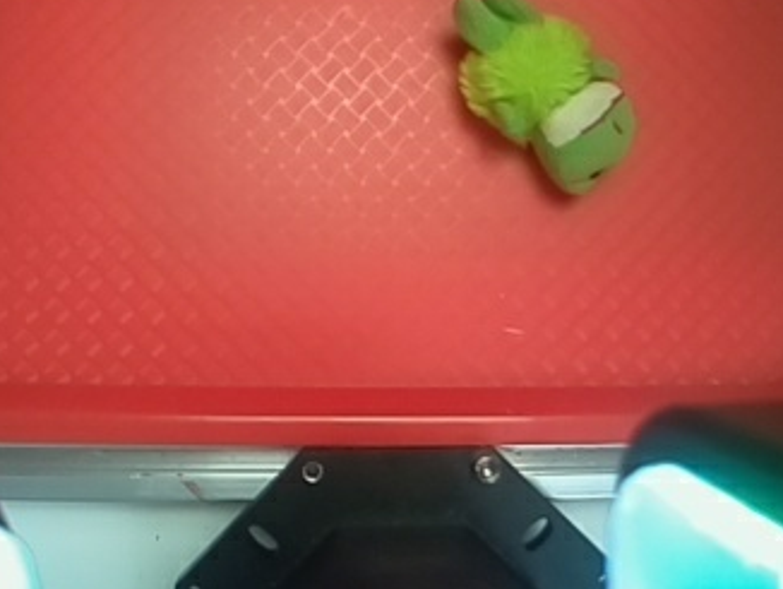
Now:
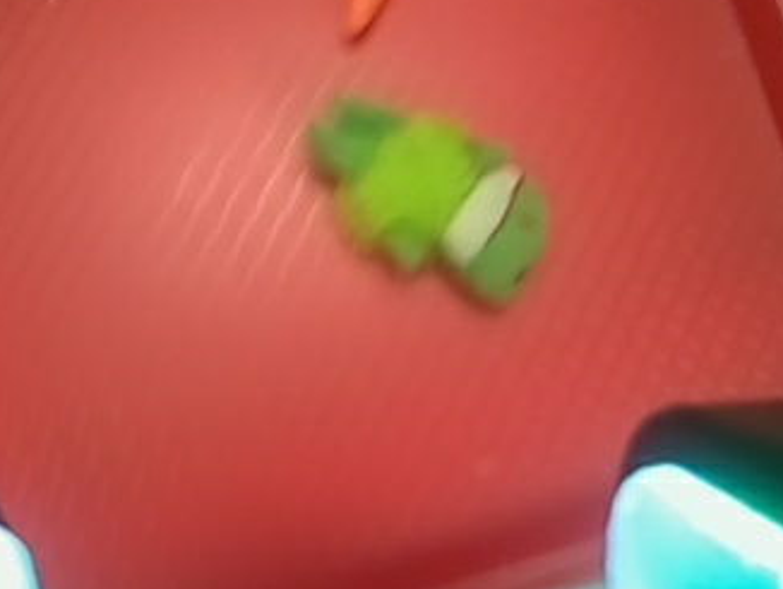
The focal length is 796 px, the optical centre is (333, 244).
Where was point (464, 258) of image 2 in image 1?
[557, 142]
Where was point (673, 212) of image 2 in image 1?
[731, 174]
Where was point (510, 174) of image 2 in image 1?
[613, 88]
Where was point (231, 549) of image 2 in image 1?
[280, 336]
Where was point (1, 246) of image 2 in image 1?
[160, 27]
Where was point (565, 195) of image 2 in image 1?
[645, 132]
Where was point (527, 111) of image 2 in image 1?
[634, 52]
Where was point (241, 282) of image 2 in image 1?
[354, 118]
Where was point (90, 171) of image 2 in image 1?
out of view
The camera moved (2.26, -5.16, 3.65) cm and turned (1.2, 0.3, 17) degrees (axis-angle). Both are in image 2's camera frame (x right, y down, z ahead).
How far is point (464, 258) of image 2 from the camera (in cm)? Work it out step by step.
Same point in image 1: (557, 142)
Lens distortion: small
With the camera's turn undone = (557, 142) rotated by (-1.2, -0.3, -17) degrees = (515, 99)
Parallax in y = 99 - 258 = -159 px
Pixels from centre = 99 - 244 = -145 px
Depth = (focal length * move down - pixels from centre * move ahead) / parallax = (796 * (-5.16) - (-145) * 3.65) / (-159) = (-4107.36 - (-529.25)) / (-159) = -3578.11 / (-159) = 22.5 cm
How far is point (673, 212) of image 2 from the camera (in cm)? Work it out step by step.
Same point in image 1: (731, 174)
Lens distortion: small
With the camera's turn undone = (731, 174) rotated by (-1.2, -0.3, -17) degrees = (689, 79)
Parallax in y = 79 - 212 = -133 px
Pixels from centre = 79 - 244 = -165 px
Depth = (focal length * move down - pixels from centre * move ahead) / parallax = (796 * (-5.16) - (-165) * 3.65) / (-133) = (-4107.36 - (-602.25)) / (-133) = -3505.11 / (-133) = 26.4 cm
